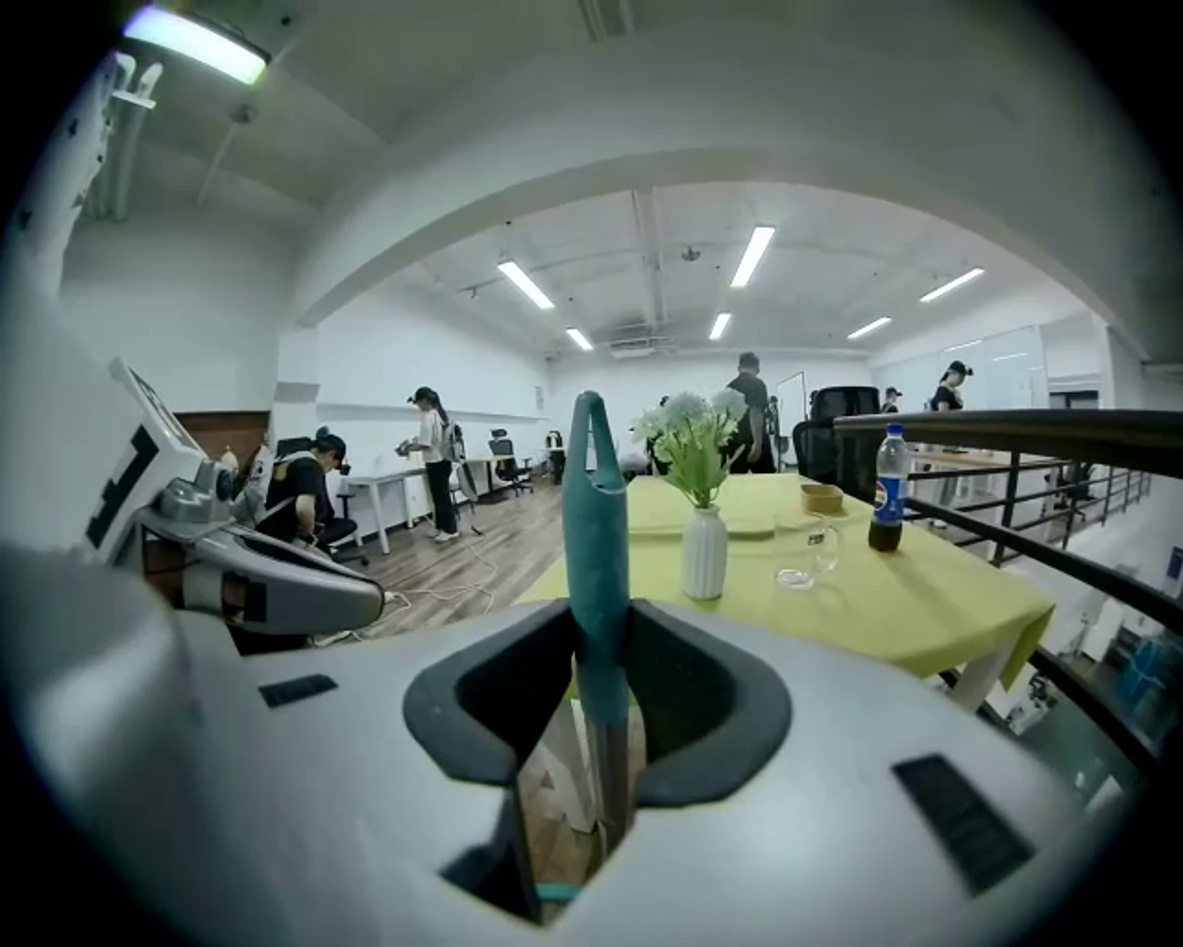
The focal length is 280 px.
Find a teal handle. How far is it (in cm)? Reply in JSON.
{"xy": [594, 498], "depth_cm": 8.3}
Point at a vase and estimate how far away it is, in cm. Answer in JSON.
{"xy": [705, 541], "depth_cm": 34.1}
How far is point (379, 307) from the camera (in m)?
2.465
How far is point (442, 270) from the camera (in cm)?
279.4
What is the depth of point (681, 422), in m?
0.380
